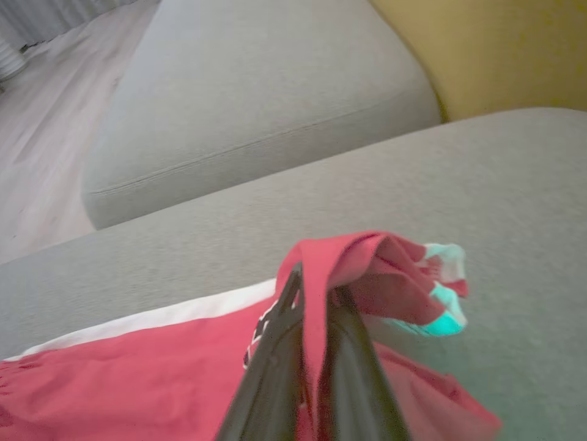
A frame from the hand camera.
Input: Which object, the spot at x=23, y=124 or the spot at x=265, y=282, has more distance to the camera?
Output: spot at x=23, y=124
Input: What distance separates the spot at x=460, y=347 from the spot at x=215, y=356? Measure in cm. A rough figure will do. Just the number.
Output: 14
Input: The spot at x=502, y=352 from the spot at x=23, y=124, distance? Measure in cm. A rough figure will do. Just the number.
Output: 237
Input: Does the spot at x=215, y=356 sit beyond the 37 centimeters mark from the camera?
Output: no
